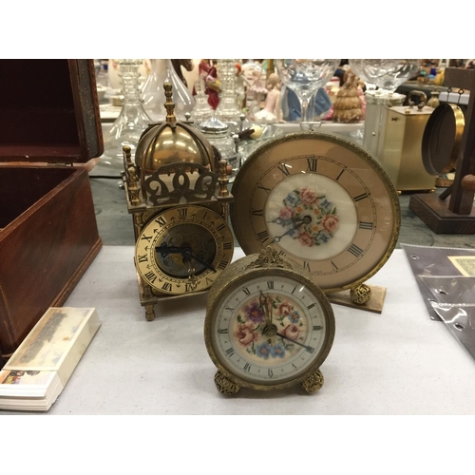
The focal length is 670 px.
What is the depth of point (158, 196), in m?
0.522
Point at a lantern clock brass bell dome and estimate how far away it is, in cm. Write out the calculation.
Pixel: (172, 142)
Edge pixels: (140, 139), (212, 148)
Apparent size = sqrt((212 - 140)**2 + (148 - 139)**2) = 73 px
Actual size ~ 5.8 cm
Depth = focal length * actual size / apparent size = 670 * 5.8 / 73 = 53.2 cm
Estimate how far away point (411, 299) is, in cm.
58.9
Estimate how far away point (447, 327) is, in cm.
54.8
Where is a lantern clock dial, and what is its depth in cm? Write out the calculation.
Pixel: (183, 250)
Edge pixels: (138, 271), (228, 228)
Apparent size = sqrt((228 - 138)**2 + (271 - 228)**2) = 100 px
Actual size ~ 8.2 cm
Depth = focal length * actual size / apparent size = 670 * 8.2 / 100 = 54.9 cm
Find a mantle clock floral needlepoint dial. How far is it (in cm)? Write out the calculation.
Pixel: (320, 211)
Edge pixels: (254, 152), (385, 289)
Apparent size = sqrt((385 - 254)**2 + (289 - 152)**2) = 190 px
Actual size ~ 15.4 cm
Depth = focal length * actual size / apparent size = 670 * 15.4 / 190 = 54.3 cm
